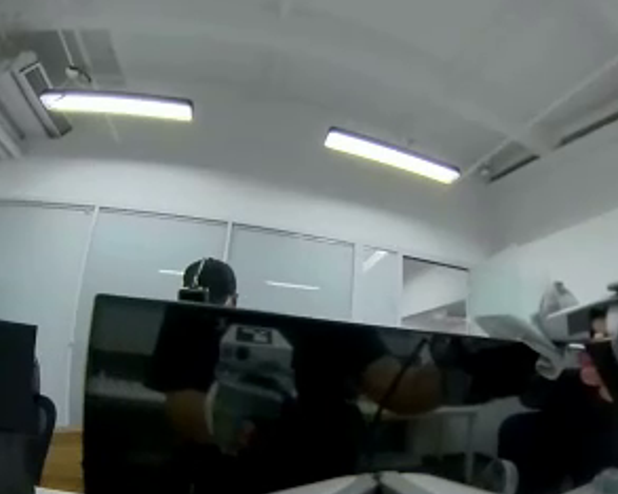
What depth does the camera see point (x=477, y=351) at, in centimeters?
23.3 cm, roughly.

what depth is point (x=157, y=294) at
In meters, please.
The depth is 2.548 m.

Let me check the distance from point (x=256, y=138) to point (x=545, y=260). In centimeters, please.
309.5 cm

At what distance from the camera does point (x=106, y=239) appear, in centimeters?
260.6 cm from the camera.

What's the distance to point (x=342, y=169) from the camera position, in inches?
Close to 131.2 in.

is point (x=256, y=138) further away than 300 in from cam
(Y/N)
N

